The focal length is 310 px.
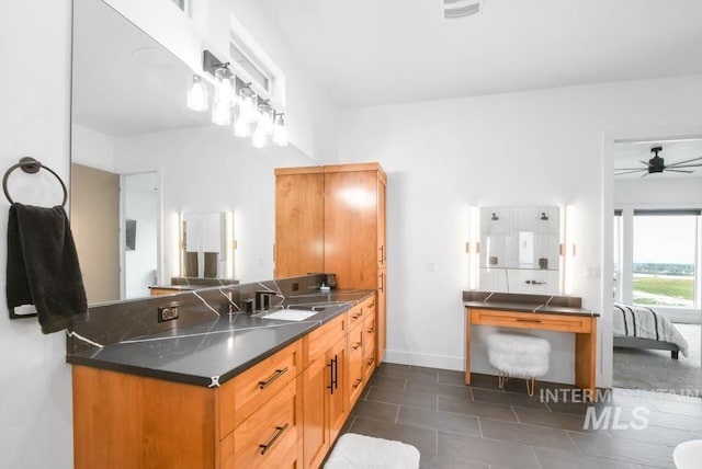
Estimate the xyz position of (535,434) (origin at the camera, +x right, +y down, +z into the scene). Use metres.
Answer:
(1.35, 1.46, 2.28)

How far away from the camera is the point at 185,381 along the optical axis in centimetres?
103

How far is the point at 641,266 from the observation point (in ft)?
20.2

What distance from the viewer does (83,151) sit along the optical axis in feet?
4.09

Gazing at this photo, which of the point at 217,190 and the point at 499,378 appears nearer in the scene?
the point at 217,190

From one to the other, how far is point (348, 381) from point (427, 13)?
8.97 feet

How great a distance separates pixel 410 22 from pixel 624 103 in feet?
7.87

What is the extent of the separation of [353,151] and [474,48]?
64.5 inches

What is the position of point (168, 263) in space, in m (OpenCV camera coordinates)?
(-0.97, 0.15, 1.66)

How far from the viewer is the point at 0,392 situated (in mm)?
976

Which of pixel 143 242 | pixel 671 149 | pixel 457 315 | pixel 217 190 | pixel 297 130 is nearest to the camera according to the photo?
pixel 143 242

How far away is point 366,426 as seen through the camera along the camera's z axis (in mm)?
2330

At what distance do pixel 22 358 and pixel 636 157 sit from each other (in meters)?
6.78

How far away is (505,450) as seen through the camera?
210 centimetres

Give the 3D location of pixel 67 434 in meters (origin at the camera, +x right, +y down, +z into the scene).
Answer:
(-1.07, 0.75, 1.17)

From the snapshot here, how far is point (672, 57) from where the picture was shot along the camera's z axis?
2682 mm

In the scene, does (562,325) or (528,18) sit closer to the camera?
(528,18)

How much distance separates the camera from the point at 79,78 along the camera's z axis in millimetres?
1210

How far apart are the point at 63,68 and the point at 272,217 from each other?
5.07 feet

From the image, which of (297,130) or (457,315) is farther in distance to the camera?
(457,315)

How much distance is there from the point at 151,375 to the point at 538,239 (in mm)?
3441

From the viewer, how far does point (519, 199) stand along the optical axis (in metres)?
3.31

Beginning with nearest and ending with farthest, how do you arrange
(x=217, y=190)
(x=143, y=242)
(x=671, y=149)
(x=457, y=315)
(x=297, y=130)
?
(x=143, y=242) < (x=217, y=190) < (x=297, y=130) < (x=457, y=315) < (x=671, y=149)
